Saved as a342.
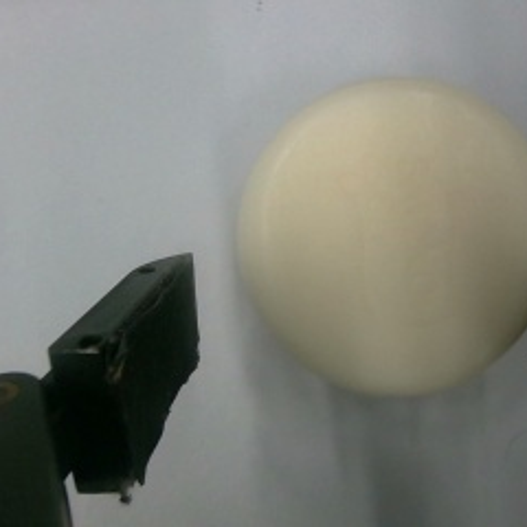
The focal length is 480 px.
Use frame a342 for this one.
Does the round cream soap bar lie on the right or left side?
right
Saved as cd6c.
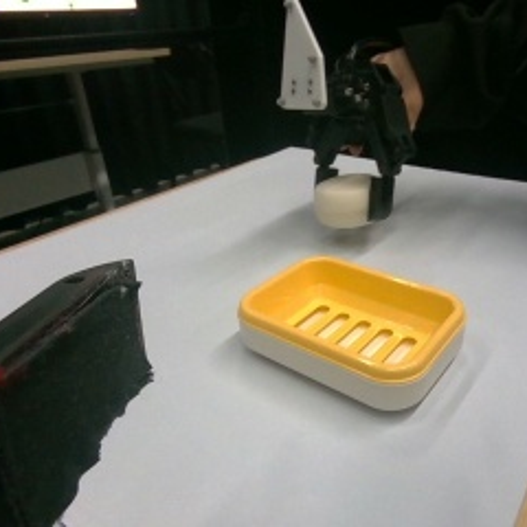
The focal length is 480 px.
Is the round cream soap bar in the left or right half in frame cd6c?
right
